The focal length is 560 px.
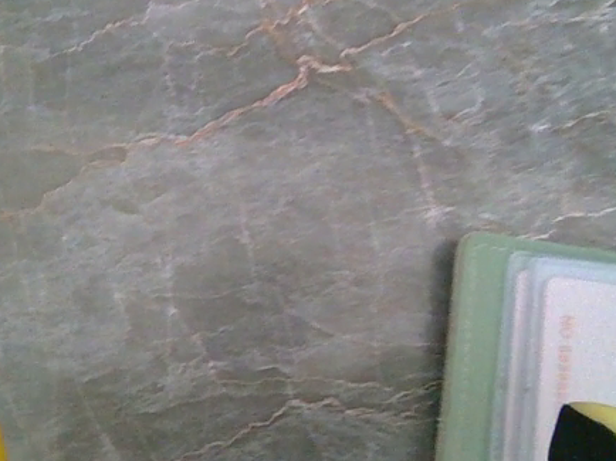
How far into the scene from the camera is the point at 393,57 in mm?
158

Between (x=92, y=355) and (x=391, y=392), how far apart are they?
0.252ft

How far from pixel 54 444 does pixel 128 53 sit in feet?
0.342

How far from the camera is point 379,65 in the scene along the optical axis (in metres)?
0.157

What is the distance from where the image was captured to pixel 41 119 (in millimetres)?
145

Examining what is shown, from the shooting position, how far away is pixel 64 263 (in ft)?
0.461

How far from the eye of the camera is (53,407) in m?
0.136

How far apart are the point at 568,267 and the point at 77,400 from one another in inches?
5.11

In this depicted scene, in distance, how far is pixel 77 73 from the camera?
0.147 metres

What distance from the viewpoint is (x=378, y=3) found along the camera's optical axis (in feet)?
0.523

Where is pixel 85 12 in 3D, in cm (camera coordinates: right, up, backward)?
(-6.2, 6.1, -15.0)

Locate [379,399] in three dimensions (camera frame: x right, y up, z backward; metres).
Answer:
(0.018, -0.043, -0.145)

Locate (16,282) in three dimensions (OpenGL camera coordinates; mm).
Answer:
(-75, -14, -139)

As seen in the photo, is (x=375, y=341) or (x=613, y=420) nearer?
(x=613, y=420)

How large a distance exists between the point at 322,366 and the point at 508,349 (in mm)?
48

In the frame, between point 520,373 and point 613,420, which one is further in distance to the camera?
point 520,373

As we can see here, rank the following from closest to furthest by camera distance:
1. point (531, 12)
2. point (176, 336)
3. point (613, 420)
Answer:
point (613, 420) → point (176, 336) → point (531, 12)

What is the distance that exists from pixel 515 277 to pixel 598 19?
81mm

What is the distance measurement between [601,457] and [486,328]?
0.066 m

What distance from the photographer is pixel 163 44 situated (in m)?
0.151

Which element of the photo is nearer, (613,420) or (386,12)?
(613,420)

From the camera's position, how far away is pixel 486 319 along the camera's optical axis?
0.490 ft

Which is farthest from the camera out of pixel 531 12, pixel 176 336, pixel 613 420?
pixel 531 12
